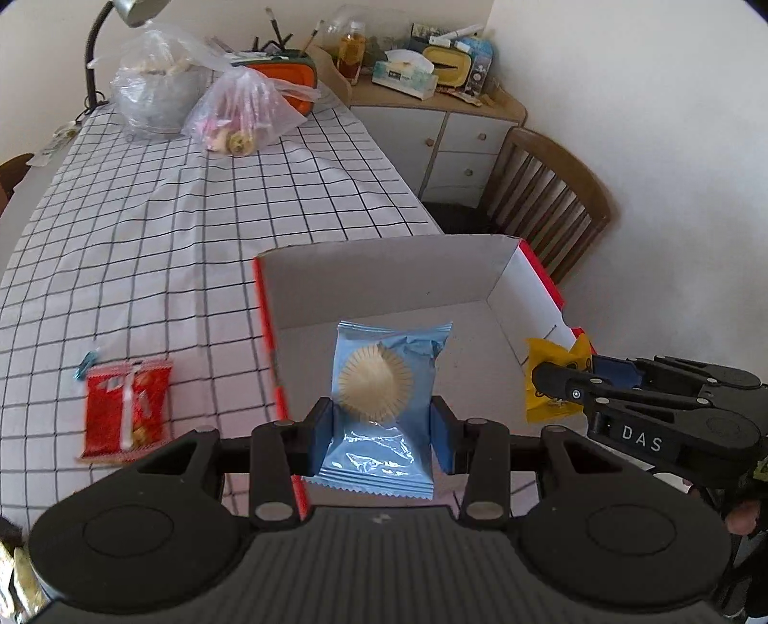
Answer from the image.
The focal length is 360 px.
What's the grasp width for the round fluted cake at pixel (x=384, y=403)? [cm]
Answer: around 2.9 cm
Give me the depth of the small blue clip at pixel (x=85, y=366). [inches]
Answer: around 11.0 in
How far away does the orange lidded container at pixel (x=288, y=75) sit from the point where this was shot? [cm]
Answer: around 54.6 cm
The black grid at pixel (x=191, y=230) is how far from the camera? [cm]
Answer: around 42.7 cm
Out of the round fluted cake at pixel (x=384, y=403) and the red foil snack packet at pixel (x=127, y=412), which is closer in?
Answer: the round fluted cake
